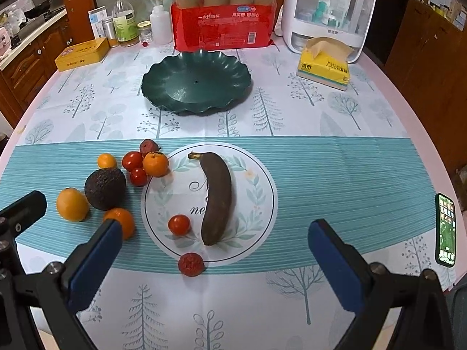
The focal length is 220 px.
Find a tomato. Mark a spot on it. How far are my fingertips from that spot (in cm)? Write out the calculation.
Where the fingertips would meet: pixel (217, 216), depth ≈ 12.9 cm
Tomato: pixel (179, 224), depth ≈ 27.2 cm
Forward = object depth − fingertip depth = 27.2 − 12.9 = 14.3 cm
Right of the fingertips ≈ -4.7 cm
Down from the fingertips ≈ 5.2 cm
Distance = √(forward² + right² + down²) = √(14.3² + (-4.7)² + 5.2²) = 15.9 cm
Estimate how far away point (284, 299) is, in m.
0.23
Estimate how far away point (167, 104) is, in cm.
41.9
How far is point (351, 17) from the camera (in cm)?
44.8
